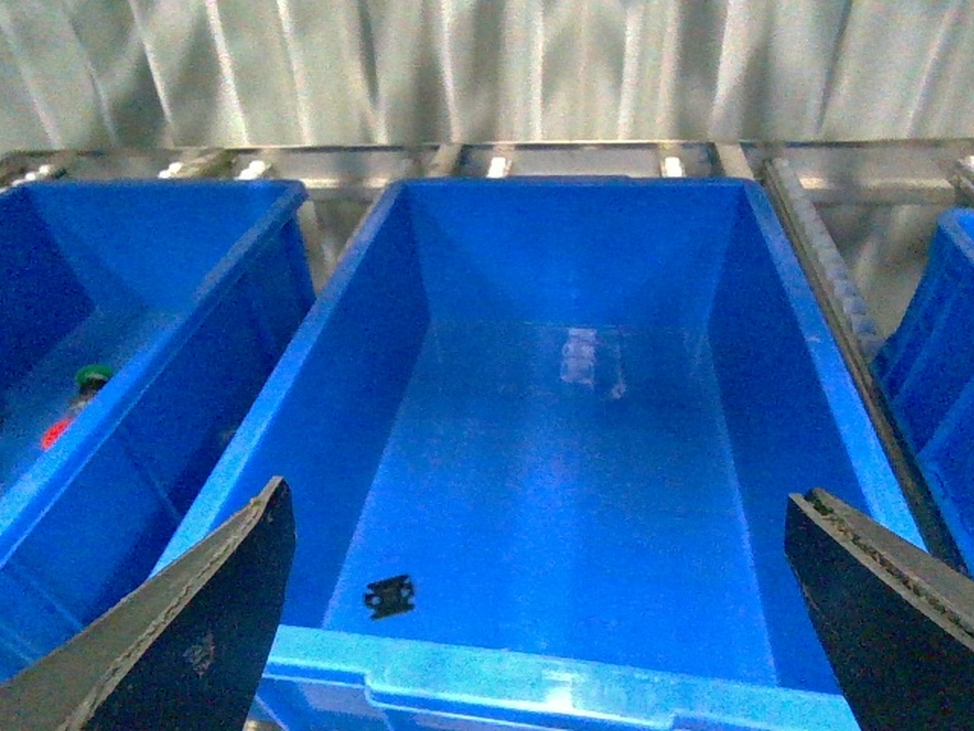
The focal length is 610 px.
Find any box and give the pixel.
609,687
